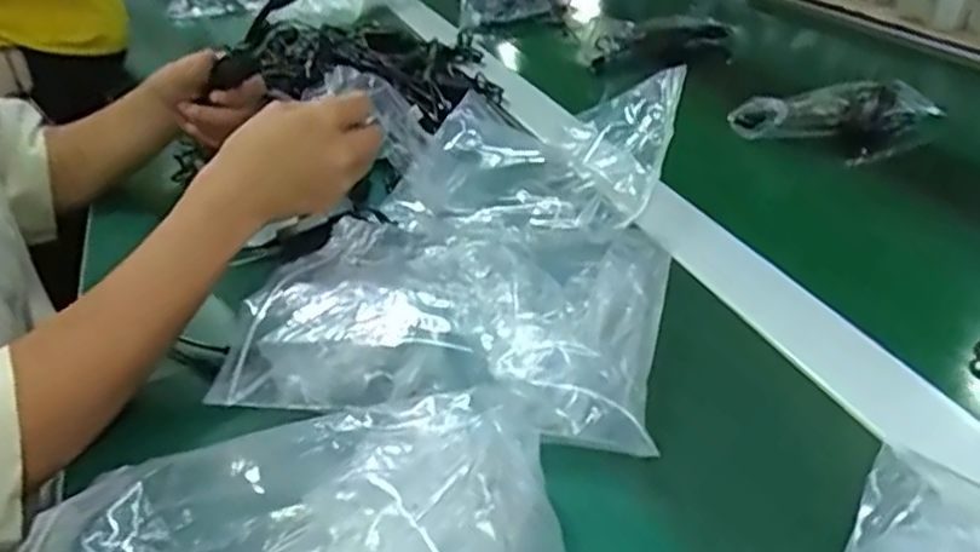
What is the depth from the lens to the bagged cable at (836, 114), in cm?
74.4
